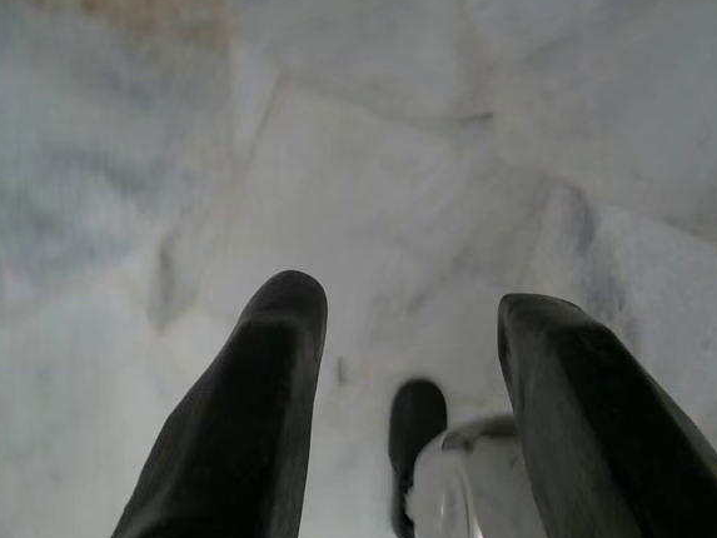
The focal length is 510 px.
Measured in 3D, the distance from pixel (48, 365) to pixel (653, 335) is 761 millimeters.
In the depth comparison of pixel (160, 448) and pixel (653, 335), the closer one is pixel (160, 448).
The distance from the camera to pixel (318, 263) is 646 millimeters.
